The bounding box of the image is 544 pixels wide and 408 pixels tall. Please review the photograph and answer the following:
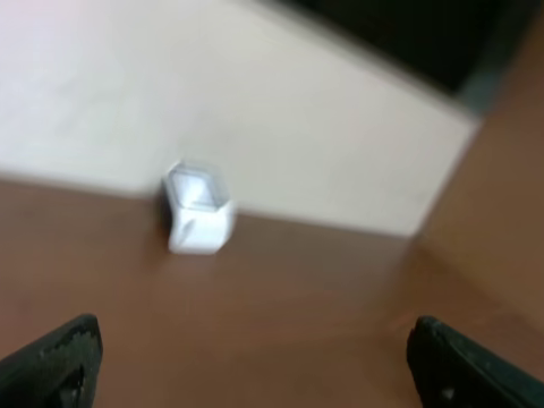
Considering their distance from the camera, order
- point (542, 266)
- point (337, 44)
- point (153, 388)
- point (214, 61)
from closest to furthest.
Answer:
1. point (153, 388)
2. point (214, 61)
3. point (337, 44)
4. point (542, 266)

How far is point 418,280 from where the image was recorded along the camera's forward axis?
0.802 metres

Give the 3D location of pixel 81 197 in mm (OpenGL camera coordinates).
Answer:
(-289, 10, -540)

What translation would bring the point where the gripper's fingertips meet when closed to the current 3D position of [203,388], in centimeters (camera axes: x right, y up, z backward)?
(-5.8, -13.6, -24.0)

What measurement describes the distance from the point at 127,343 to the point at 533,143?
101.1 centimetres

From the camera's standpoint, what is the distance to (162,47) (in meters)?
0.555

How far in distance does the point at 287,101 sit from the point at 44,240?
478 millimetres

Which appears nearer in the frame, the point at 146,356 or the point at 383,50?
the point at 146,356

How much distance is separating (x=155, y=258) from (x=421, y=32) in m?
0.759

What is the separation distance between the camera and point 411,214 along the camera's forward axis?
1089 millimetres

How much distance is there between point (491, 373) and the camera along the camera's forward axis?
6.7 cm

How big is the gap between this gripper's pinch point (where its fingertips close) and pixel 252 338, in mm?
349

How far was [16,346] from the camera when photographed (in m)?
0.293

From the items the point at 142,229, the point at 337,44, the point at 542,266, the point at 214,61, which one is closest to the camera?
the point at 142,229

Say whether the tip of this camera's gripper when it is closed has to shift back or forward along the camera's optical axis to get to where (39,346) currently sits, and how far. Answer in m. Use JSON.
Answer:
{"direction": "back", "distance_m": 0.022}

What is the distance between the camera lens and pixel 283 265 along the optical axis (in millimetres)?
614

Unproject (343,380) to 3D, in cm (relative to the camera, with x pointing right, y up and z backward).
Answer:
(8.2, -20.2, -42.3)

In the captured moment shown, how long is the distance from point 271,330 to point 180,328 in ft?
0.379

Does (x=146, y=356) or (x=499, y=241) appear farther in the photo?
(x=499, y=241)

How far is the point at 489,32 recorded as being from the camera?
3.088 ft

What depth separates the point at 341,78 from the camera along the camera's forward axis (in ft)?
2.441

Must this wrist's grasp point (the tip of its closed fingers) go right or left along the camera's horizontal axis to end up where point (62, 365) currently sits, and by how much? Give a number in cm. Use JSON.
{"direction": "left", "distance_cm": 4.1}

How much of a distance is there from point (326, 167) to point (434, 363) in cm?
76.7

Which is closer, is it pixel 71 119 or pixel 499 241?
pixel 71 119

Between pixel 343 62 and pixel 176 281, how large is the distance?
53.2 centimetres

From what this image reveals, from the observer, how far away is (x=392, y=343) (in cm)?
53.2

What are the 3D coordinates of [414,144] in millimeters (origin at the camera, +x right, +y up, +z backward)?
(357, 150, -946)
